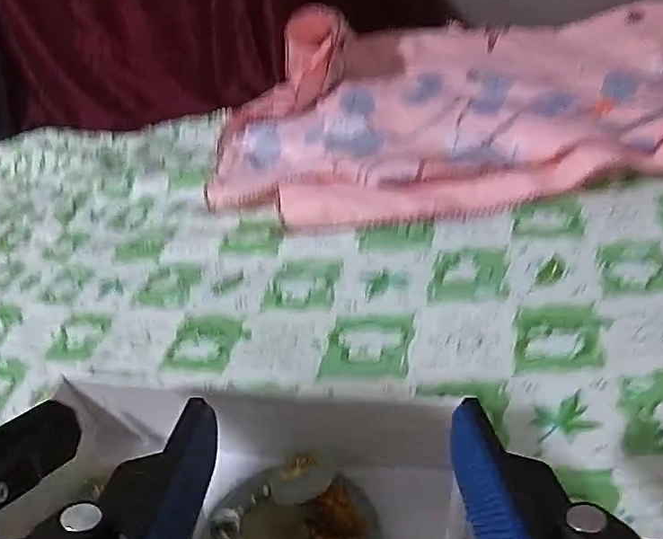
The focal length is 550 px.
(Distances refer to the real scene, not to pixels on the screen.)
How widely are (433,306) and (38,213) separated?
0.421 meters

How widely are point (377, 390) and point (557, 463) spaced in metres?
0.089

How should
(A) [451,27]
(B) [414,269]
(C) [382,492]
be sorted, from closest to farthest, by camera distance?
1. (C) [382,492]
2. (B) [414,269]
3. (A) [451,27]

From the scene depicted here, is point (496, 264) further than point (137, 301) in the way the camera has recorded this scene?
No

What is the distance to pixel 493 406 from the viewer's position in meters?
0.226

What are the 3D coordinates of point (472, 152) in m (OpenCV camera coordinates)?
(0.097, -0.081, 0.367)

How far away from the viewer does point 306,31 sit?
49.7cm

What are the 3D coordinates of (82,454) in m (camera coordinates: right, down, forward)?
(-0.121, 0.089, 0.238)

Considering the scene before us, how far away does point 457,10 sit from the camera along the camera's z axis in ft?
2.096

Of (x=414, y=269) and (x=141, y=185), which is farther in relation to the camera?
(x=141, y=185)

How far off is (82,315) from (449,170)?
26.2 cm

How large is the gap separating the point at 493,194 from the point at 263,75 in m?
0.289

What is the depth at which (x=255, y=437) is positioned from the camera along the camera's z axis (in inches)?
8.68

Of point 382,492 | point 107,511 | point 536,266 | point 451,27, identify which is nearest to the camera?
point 107,511

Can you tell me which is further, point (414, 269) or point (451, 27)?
point (451, 27)

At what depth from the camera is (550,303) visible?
0.264 metres

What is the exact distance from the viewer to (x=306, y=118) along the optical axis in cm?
47.2

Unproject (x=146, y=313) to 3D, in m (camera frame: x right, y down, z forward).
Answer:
(-0.115, 0.027, 0.332)

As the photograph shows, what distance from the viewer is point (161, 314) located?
12.94 inches

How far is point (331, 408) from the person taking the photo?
198 millimetres

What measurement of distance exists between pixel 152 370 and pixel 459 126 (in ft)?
0.902

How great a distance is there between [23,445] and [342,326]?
0.608ft

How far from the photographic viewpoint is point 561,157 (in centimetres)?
33.5
